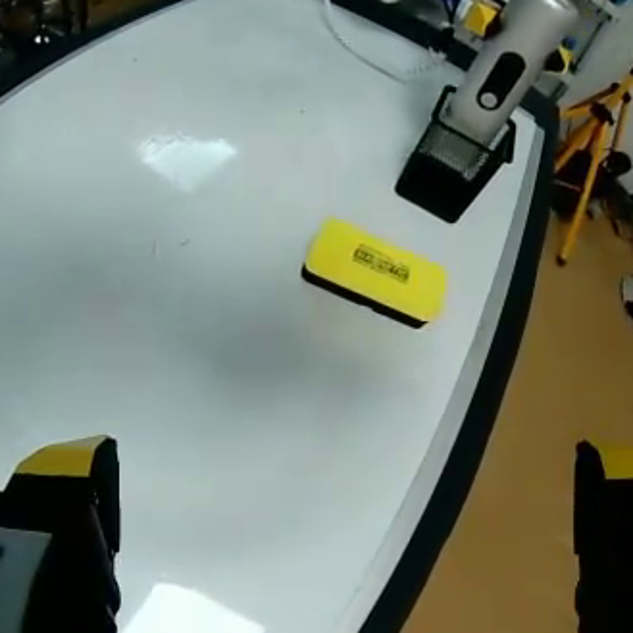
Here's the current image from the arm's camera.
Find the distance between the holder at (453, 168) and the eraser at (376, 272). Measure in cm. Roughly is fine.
13cm.
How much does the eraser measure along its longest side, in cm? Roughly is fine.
11cm.
